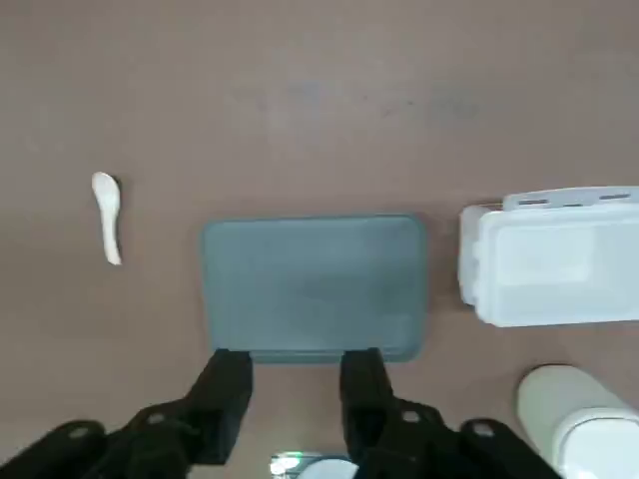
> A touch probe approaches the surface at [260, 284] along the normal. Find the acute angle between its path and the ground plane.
90°
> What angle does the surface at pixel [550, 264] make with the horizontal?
0°
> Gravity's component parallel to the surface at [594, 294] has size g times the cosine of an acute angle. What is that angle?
3°
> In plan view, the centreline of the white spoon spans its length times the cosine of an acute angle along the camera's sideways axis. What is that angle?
89°
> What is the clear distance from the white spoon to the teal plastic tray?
13.4 cm
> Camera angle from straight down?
13°
